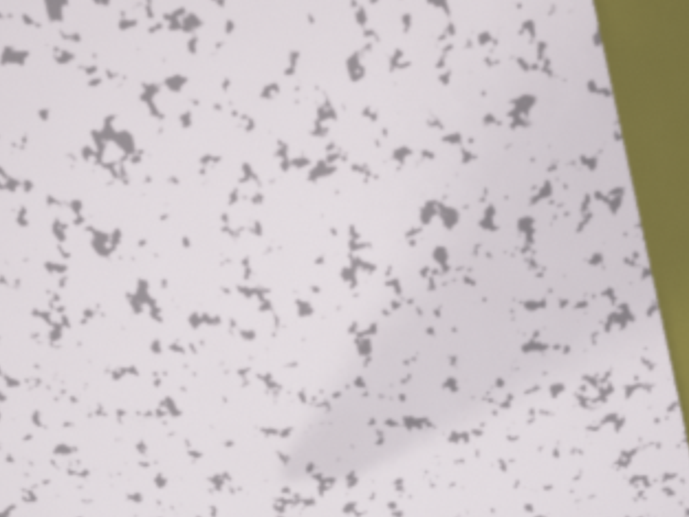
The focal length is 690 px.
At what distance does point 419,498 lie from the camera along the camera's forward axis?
0.487 feet

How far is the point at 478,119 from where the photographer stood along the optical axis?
0.399ft

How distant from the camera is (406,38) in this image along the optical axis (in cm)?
11.7

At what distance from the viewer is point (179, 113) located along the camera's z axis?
0.119 meters

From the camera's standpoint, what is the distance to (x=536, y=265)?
13.1 cm

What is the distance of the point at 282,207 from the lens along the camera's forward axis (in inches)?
4.94

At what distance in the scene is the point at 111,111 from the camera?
0.390ft

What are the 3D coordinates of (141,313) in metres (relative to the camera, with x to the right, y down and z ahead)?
(-0.039, 0.011, 0.131)

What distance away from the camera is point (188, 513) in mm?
148

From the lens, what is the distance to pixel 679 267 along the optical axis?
135 millimetres
